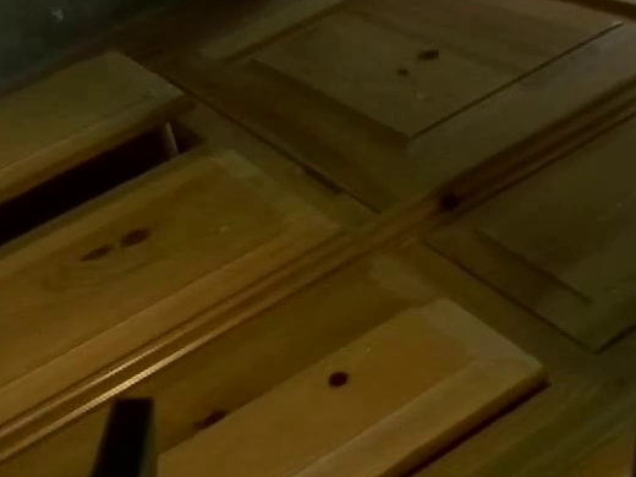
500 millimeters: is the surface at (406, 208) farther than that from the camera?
yep
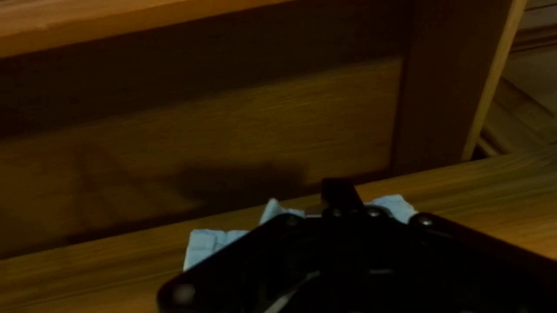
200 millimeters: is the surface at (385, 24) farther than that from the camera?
yep
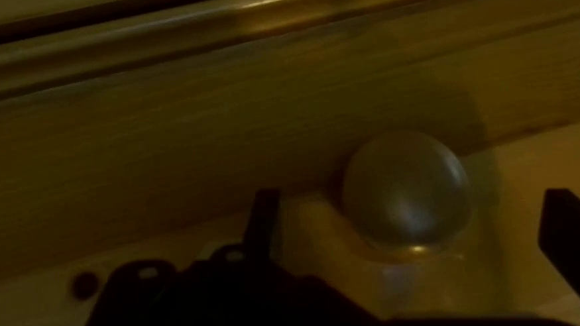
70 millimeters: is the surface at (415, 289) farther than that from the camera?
yep
